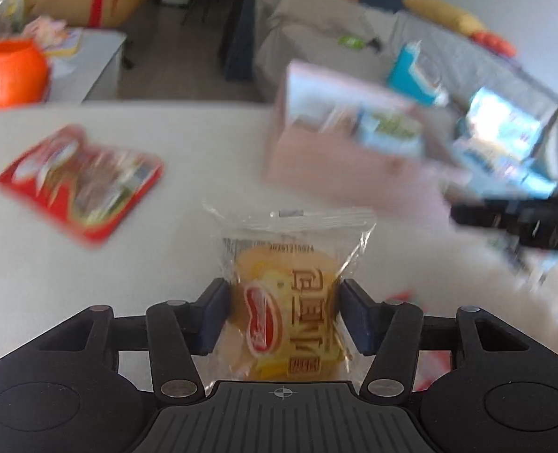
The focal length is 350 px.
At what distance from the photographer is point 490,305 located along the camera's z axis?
27.7 centimetres

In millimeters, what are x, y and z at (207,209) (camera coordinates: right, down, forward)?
(-56, -13, 271)

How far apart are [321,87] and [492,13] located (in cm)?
147.8

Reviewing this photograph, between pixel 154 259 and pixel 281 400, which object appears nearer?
pixel 281 400

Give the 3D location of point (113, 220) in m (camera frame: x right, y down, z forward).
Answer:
(-0.114, -0.003, 0.223)

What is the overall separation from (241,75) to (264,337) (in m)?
1.976

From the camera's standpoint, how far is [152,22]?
2.502 m

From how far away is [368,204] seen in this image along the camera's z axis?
32.9cm

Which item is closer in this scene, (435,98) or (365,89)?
(365,89)

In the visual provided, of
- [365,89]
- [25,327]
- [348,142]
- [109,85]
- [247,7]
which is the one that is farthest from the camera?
[247,7]

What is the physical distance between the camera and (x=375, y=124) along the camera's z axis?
0.379m

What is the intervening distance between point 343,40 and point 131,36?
1614 mm

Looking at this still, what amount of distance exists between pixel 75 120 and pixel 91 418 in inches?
13.51

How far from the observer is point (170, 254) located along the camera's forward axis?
22.7 centimetres

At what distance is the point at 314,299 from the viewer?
0.132 m

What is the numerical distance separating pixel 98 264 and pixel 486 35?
158.6 centimetres

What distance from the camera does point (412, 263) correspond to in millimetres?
292

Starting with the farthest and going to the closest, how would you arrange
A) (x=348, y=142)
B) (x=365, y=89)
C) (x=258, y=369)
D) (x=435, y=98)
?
(x=435, y=98) → (x=365, y=89) → (x=348, y=142) → (x=258, y=369)

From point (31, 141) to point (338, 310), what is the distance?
0.309 metres

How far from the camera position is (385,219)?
330 millimetres

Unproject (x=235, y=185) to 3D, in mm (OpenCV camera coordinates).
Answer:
(-38, -36, 303)

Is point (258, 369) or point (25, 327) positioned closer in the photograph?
point (258, 369)

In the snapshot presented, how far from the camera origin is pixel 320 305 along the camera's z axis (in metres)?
0.131
